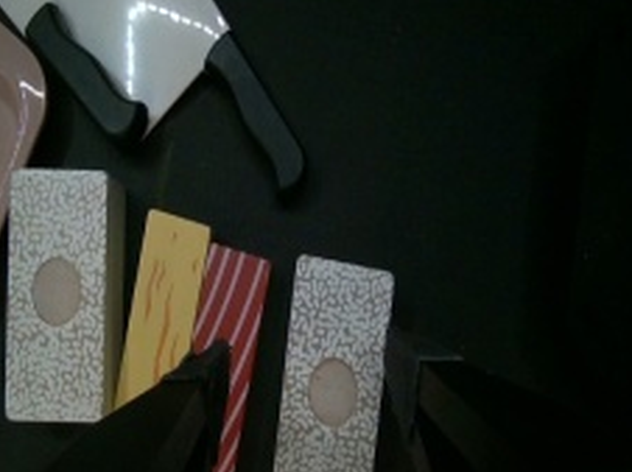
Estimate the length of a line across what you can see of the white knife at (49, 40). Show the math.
True size ≈ 1.4 cm
Edge pixels: (35, 52), (63, 29)
Size in the image = √((63 - 35)² + (52 - 29)²) = 36 px
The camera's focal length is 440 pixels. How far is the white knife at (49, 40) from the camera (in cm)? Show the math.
Depth = focal length · true size / size in the image = 440 · 1.4 / 36 = 17.1 cm
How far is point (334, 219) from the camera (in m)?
0.18
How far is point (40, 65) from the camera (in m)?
0.18
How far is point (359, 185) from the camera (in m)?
0.18
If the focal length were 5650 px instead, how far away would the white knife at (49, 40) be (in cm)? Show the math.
Depth = focal length · true size / size in the image = 5650 · 1.4 / 36 = 219.7 cm
